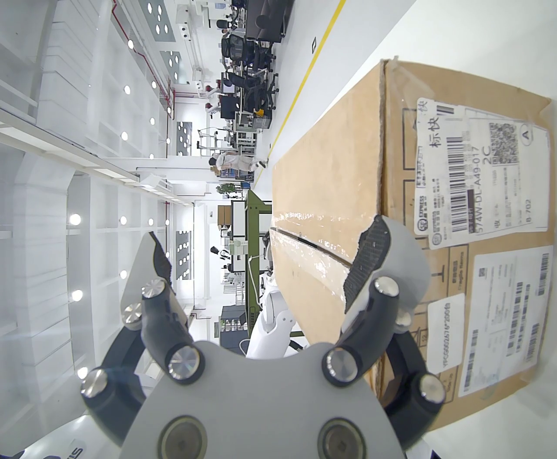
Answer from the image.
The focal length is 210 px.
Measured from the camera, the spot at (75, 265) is 4.00m away.
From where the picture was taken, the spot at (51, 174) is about 3.51m away.
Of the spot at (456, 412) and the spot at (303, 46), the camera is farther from the spot at (303, 46).
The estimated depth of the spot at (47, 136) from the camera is 3.01m.
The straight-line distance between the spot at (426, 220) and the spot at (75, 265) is 5.71m.
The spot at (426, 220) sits 0.11m from the camera.
